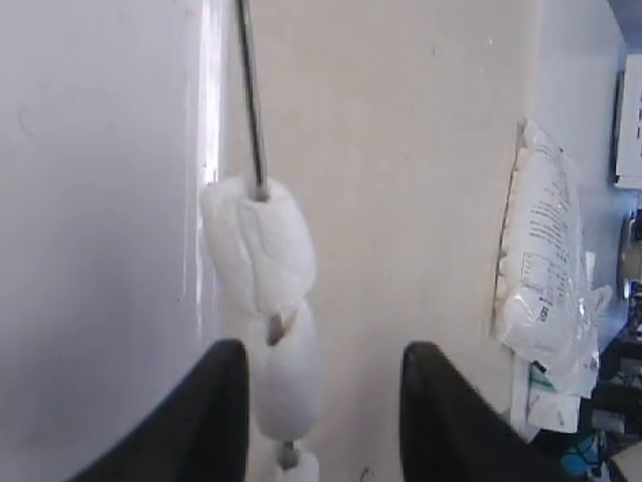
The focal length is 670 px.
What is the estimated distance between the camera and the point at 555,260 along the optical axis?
76.6cm

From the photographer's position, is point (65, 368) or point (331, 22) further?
point (331, 22)

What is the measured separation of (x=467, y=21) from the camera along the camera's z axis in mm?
623

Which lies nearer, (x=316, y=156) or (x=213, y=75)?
(x=213, y=75)

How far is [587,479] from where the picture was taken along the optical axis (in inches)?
63.58

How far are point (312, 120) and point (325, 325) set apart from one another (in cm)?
13.0

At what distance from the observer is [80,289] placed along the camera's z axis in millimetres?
254

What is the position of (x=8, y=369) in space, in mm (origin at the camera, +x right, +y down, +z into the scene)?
(-106, 44, 232)

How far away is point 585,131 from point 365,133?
86.4cm

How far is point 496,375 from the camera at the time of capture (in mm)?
798

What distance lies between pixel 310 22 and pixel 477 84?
0.323 m

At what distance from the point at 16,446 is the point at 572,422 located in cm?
82.4

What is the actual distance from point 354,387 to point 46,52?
315mm

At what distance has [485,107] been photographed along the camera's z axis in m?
0.690

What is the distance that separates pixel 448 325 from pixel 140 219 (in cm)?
41.9

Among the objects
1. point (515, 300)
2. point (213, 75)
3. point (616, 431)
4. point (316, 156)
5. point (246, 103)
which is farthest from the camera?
point (616, 431)

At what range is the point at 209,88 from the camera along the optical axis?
30.2 centimetres

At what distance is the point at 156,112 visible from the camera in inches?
10.98

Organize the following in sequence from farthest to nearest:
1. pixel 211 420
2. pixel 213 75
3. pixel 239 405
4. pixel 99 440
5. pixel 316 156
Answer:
pixel 316 156
pixel 213 75
pixel 99 440
pixel 239 405
pixel 211 420

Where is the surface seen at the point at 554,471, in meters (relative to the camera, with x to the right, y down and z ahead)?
(0.027, 0.027, 0.080)

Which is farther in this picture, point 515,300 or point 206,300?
point 515,300

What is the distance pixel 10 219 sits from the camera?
0.741ft

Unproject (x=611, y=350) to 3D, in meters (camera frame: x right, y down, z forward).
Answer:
(0.786, 0.296, 1.839)
